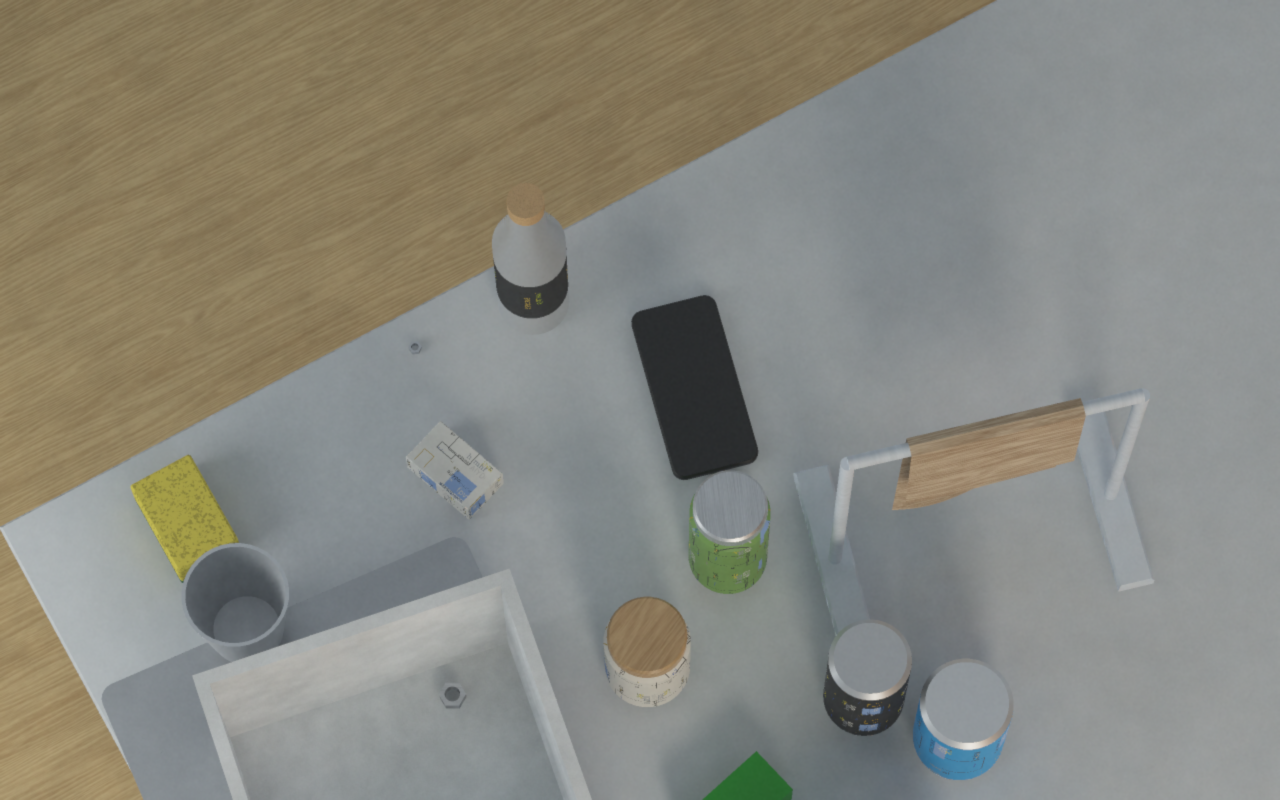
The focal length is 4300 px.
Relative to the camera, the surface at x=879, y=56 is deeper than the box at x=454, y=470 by 2.9 feet.
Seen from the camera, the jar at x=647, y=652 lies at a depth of 11.2 feet.
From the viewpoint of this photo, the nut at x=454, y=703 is 11.4 feet away.
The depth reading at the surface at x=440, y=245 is 14.3 feet.
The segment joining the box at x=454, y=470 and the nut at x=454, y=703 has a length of 0.6 feet.
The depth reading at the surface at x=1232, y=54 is 12.1 feet.
